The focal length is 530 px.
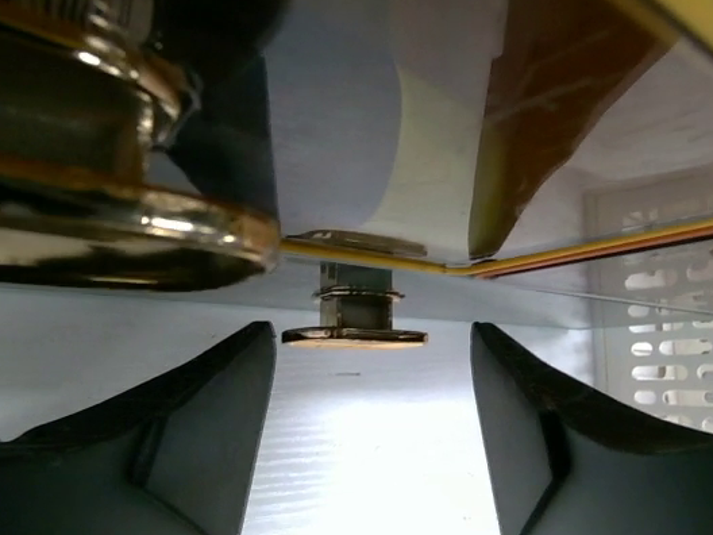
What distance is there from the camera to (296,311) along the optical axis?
0.595ft

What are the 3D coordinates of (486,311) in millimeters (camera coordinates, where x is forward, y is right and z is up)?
(188, 47, -16)

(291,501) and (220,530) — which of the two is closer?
(220,530)

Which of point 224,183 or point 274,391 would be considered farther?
point 274,391

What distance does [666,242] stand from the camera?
85 millimetres

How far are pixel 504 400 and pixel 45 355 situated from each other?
0.387ft

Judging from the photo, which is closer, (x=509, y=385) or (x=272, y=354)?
(x=509, y=385)

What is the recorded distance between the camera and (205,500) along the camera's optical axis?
0.10 meters

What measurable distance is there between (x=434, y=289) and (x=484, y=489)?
0.410ft

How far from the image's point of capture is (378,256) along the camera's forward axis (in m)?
0.10

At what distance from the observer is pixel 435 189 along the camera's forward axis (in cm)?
7.0

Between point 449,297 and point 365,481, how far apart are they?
0.265ft

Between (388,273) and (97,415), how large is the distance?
0.06 m

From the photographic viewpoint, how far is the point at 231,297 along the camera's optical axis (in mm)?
159

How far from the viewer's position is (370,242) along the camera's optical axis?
0.316ft

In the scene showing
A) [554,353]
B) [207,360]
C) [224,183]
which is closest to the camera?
[224,183]

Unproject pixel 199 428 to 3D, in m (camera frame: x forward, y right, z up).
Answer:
(0.094, -0.028, -0.028)

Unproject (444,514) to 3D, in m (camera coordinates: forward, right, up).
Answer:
(0.206, 0.035, -0.098)

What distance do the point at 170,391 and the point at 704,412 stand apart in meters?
0.24

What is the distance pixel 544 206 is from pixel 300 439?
0.435 ft

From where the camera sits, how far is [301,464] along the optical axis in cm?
17.7

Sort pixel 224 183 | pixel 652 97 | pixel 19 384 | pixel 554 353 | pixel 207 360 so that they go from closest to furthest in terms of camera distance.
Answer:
1. pixel 652 97
2. pixel 224 183
3. pixel 207 360
4. pixel 19 384
5. pixel 554 353

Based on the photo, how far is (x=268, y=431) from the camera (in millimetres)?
172
